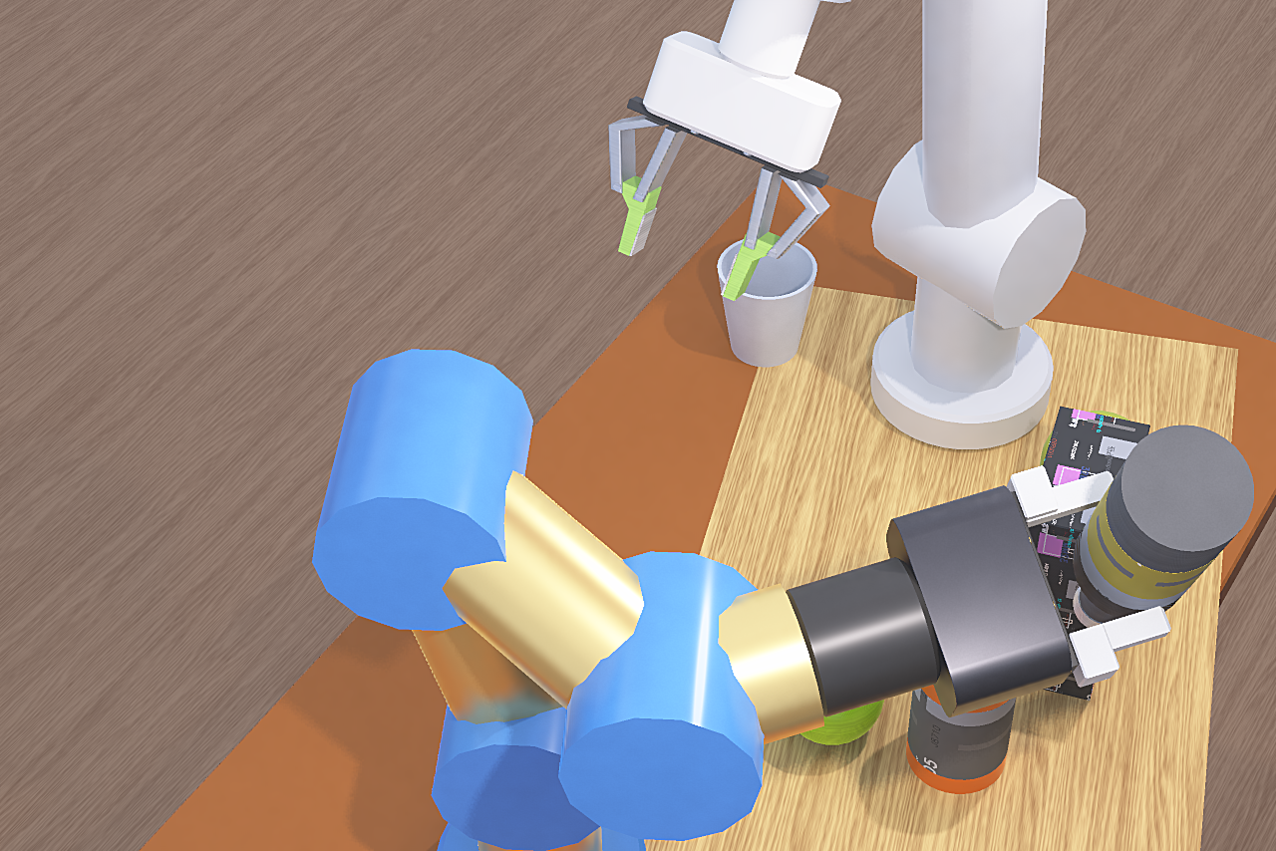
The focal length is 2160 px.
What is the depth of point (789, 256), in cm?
167.3
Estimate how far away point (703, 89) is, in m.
1.25
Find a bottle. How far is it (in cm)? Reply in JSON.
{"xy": [1160, 523], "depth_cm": 97.8}
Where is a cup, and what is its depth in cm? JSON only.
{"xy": [770, 319], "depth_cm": 163.5}
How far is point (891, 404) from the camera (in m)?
1.61
